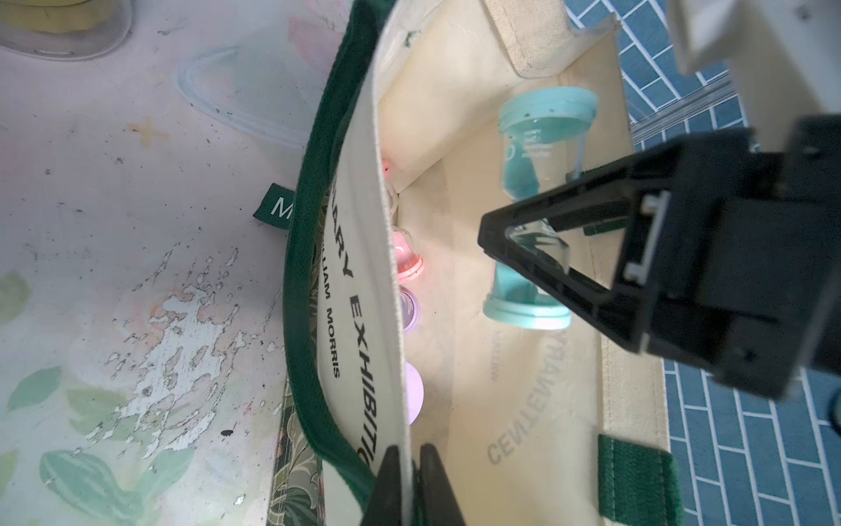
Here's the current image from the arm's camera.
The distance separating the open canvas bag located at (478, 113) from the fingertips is 18 cm.
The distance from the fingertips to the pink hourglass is 19 cm.
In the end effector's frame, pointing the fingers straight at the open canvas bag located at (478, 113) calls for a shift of 4 cm to the right and 9 cm up.
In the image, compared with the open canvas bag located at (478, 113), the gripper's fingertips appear lower.
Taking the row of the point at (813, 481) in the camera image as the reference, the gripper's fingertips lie above it.
